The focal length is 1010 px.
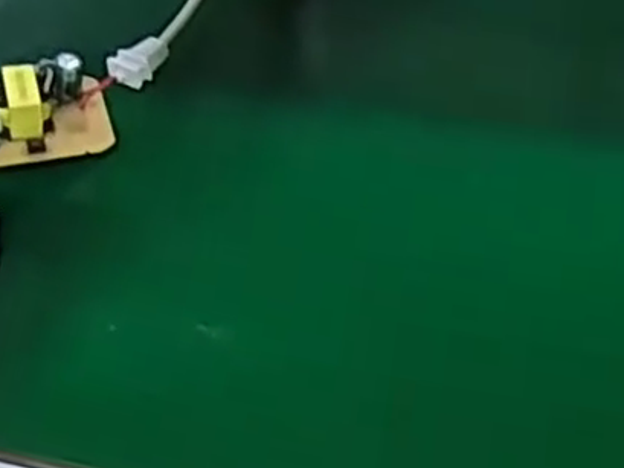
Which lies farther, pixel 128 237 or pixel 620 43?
pixel 620 43

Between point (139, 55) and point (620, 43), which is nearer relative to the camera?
point (139, 55)

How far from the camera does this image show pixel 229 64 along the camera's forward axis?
39.0 cm

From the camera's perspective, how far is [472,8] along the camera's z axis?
432 mm

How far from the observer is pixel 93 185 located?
1.214ft

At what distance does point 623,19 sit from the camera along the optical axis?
431 millimetres

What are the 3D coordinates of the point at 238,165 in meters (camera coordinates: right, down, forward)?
(-0.027, -0.026, 0.380)

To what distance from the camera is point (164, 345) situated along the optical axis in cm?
36.6

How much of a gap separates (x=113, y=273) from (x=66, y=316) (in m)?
0.022

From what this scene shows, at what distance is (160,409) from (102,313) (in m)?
0.039

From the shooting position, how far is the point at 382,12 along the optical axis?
423 mm

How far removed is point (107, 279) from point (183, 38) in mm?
95

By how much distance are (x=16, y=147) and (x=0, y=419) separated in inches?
3.65

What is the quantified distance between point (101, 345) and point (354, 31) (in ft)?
0.534

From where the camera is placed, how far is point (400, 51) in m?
0.422

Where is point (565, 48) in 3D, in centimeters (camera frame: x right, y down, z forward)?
(11.1, -8.1, 43.2)

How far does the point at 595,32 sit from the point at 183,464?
24.8cm

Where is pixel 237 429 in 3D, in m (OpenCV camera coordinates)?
(-0.026, 0.069, 0.370)

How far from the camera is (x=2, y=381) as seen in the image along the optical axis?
347 mm

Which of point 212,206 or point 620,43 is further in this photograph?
point 620,43

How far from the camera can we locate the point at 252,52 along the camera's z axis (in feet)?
1.299
